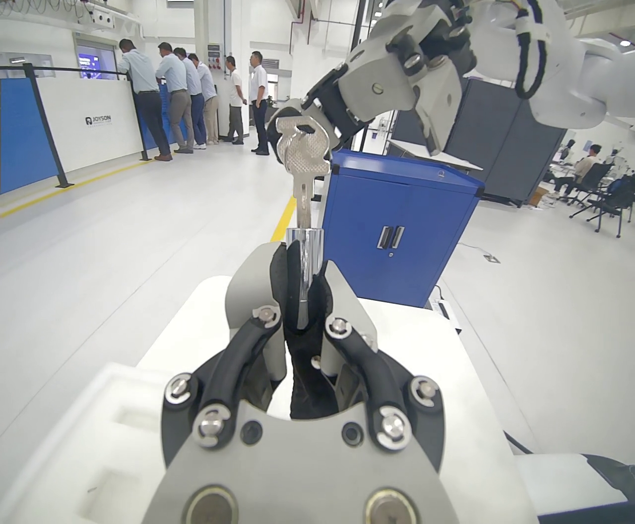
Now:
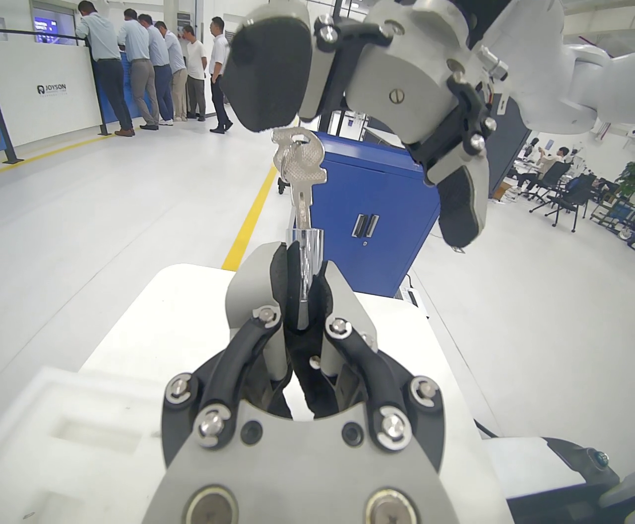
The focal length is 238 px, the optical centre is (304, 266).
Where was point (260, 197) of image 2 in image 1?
[286, 212]
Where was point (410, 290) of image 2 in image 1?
[440, 301]
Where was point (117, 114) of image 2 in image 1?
[156, 141]
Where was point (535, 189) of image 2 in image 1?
[574, 193]
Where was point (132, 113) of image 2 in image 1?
[169, 139]
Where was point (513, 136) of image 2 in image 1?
[546, 139]
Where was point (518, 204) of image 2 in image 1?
[557, 209]
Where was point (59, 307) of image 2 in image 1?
[107, 316]
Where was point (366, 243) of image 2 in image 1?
[392, 255]
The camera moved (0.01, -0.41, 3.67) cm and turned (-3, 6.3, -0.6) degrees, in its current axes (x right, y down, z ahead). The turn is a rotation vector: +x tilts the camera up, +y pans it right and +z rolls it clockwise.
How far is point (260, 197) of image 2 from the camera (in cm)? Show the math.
Match in image 1: (286, 212)
Lens distortion: small
Without the rotation = (286, 212) rotated by (3, -6.3, 0.6) degrees = (260, 197)
Disparity in x = 260 - 260 = 0 px, too small to triangulate
Depth by eye ~ 243.9 cm
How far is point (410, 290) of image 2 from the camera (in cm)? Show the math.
Match in image 1: (440, 301)
Lens distortion: small
Without the rotation = (440, 301) rotated by (3, -6.3, 0.6) degrees = (406, 288)
Disparity in x = 406 - 410 = -4 px, too small to triangulate
Depth by eye ~ 152.6 cm
